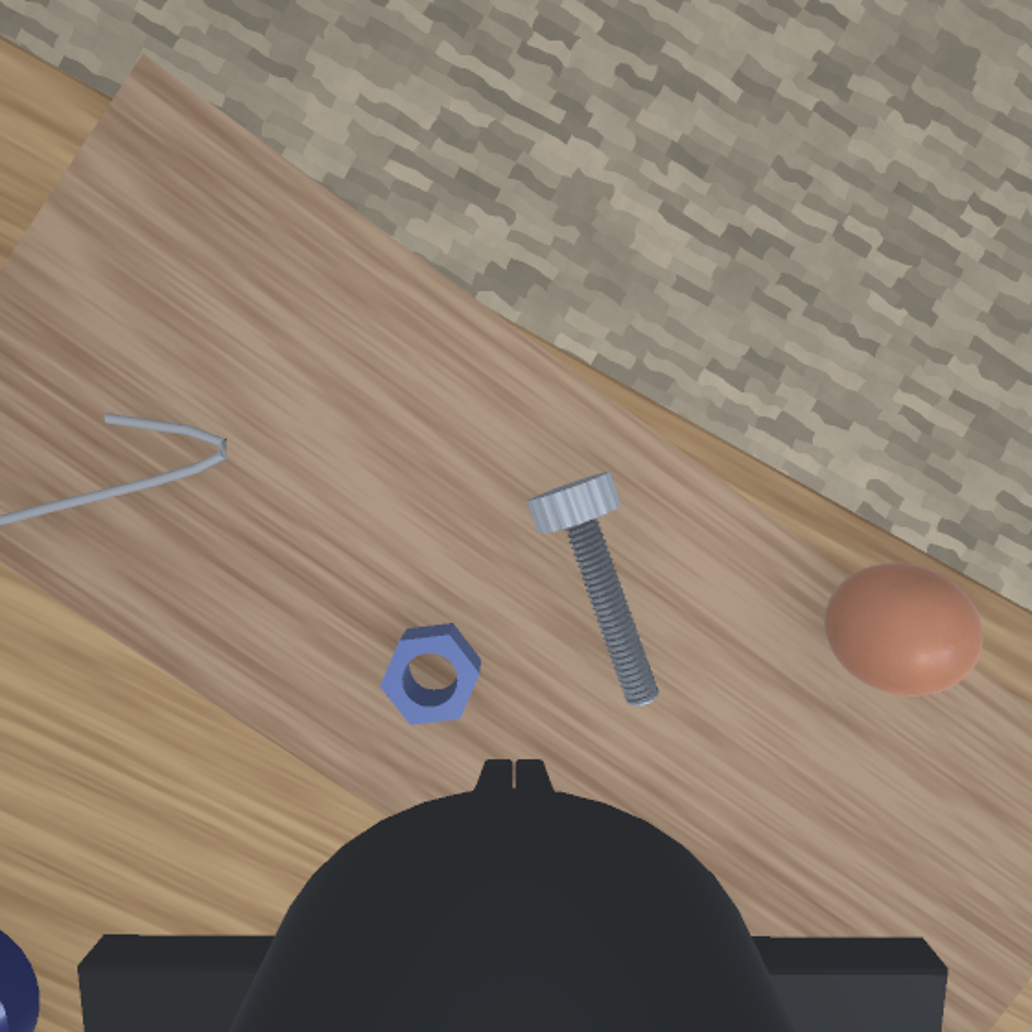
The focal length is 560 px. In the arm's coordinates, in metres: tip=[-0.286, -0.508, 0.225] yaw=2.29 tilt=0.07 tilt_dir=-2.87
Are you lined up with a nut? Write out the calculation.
Nut: at (422, 697)
Where the gripper would land: (506, 624)
Error right in the image: about -0.039 m
Error up in the image: about -0.031 m
Image right, in the arm's axes = (cos(yaw), sin(yaw)) = (cos(2.29), sin(2.29)) = (-0.659, 0.752)
Image up, in the arm's axes = (-sin(yaw), cos(yaw)) = (-0.752, -0.659)
Move = error right * image right + error up * image up = -0.039 * (-0.659, 0.752) + (-0.031) * (-0.752, -0.659) = (0.049, -0.009) m
New position = tip + move = (-0.286, -0.508) + (0.049, -0.009) = (-0.237, -0.517) m
Distance to move = sqrt(0.049^2 + (-0.009)^2) = 0.050 m
Lined up (within 0.02 m)? 0.050 >= 0.02, so no
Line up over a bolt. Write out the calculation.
Bolt: at (599, 574)
Where the gripper would land: (506, 624)
Error right in the image: about 0.040 m
Error up in the image: about 0.029 m
Image right, in the arm's axes = (cos(yaw), sin(yaw)) = (cos(2.29), sin(2.29)) = (-0.659, 0.752)
Image up, in the arm's axes = (-sin(yaw), cos(yaw)) = (-0.752, -0.659)
Move = error right * image right + error up * image up = 0.040 * (-0.659, 0.752) + 0.029 * (-0.752, -0.659) = (-0.048, 0.011) m
New position = tip + move = (-0.286, -0.508) + (-0.048, 0.011) = (-0.334, -0.497) m
Distance to move = sqrt((-0.048)^2 + 0.011^2) = 0.049 m
Already lined up (within 0.02 m)? 0.049 >= 0.02, so no
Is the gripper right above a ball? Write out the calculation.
Ball: at (903, 629)
Where the gripper would land: (506, 624)
Error right in the image: about 0.156 m
Error up in the image: about 0.011 m
Image right, in the arm's axes = (cos(yaw), sin(yaw)) = (cos(2.29), sin(2.29)) = (-0.659, 0.752)
Image up, in the arm's axes = (-sin(yaw), cos(yaw)) = (-0.752, -0.659)
Move = error right * image right + error up * image up = 0.156 * (-0.659, 0.752) + 0.011 * (-0.752, -0.659) = (-0.111, 0.110) m
New position = tip + move = (-0.286, -0.508) + (-0.111, 0.110) = (-0.397, -0.398) m
Distance to move = sqrt((-0.111)^2 + 0.110^2) = 0.156 m
Lined up (within 0.02 m)? 0.156 >= 0.02, so no
